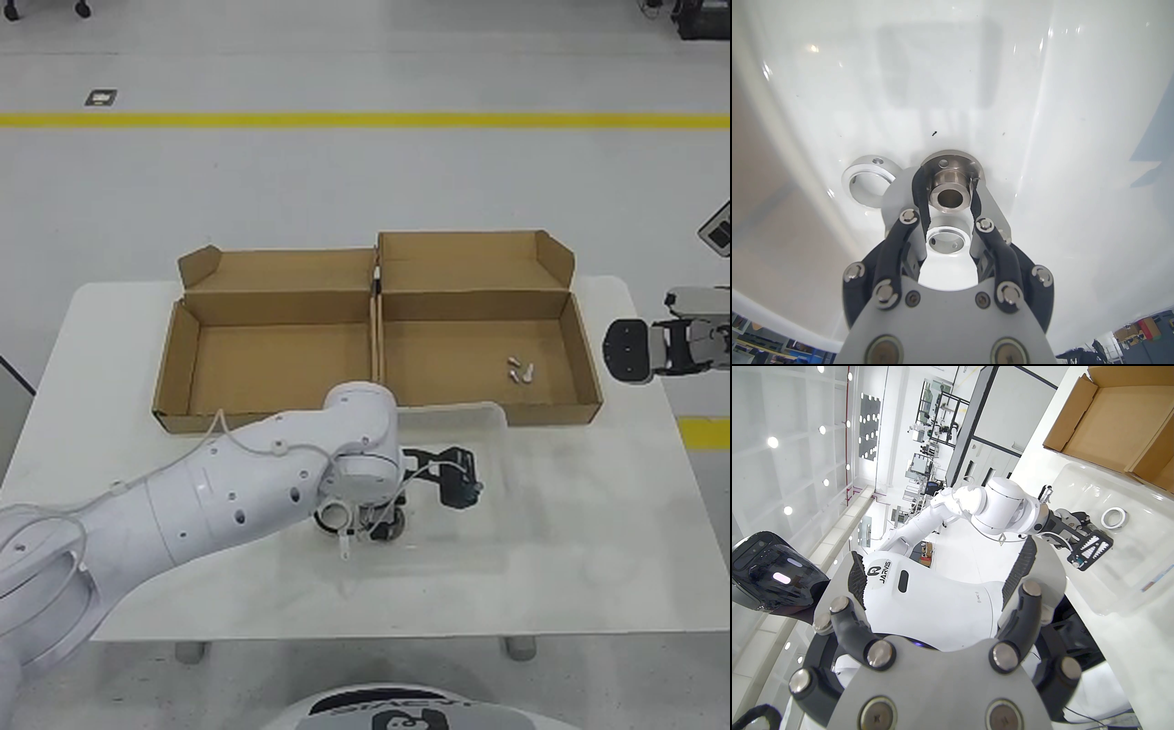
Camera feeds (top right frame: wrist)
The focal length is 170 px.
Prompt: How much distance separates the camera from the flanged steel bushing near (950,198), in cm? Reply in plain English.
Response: The range from the camera to the flanged steel bushing near (950,198) is 13.0cm.

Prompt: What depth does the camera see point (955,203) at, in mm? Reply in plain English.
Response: Along the camera's viewing axis, point (955,203) is 131mm out.

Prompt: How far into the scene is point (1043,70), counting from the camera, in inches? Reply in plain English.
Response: The camera is separated from point (1043,70) by 3.6in.

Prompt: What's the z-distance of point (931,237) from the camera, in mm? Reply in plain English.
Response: Relative to the camera, point (931,237) sits at a depth of 178mm.

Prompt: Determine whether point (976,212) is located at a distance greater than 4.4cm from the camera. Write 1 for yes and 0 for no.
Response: 1

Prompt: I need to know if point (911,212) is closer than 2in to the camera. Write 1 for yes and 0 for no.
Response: 0

